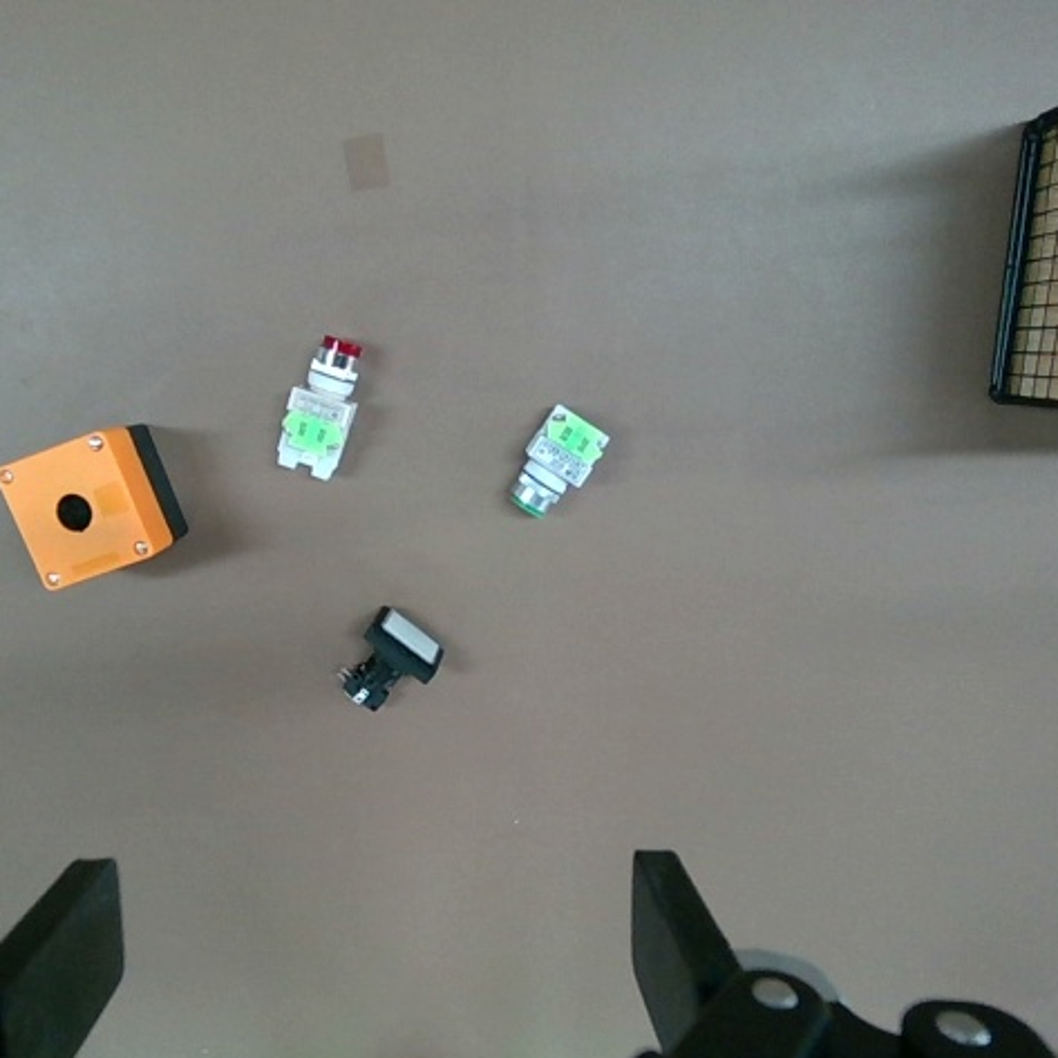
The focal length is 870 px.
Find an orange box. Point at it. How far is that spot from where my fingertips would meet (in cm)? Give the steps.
Where the fingertips would meet: pixel (382, 874), depth ≈ 16.4 cm
Orange box: pixel (95, 504), depth ≈ 49.5 cm
Ahead = object depth - fingertip depth = 49.5 - 16.4 = 33.1 cm
Right of the fingertips ≈ -18.5 cm
Down from the fingertips ≈ -8.6 cm
Total distance = √(ahead² + right² + down²) = √(33.1² + (-18.5)² + (-8.6)²) = 38.9 cm
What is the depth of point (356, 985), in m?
0.629
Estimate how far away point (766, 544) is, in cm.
54.3
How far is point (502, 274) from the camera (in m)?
0.515
